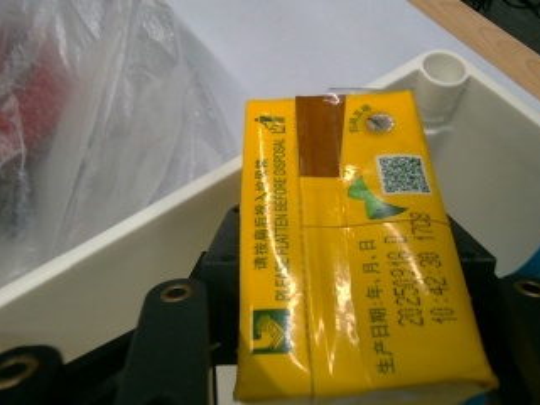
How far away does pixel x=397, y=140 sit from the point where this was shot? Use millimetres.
84 millimetres or so.
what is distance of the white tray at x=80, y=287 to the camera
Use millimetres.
107 millimetres from the camera.
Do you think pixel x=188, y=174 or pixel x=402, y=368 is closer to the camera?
Pixel x=402, y=368 is closer.
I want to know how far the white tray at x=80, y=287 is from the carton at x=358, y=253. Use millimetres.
Around 80 millimetres, point to point.
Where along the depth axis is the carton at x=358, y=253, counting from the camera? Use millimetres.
It's roughly 72 millimetres from the lens.
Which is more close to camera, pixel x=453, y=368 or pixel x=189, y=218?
Pixel x=453, y=368, I think.
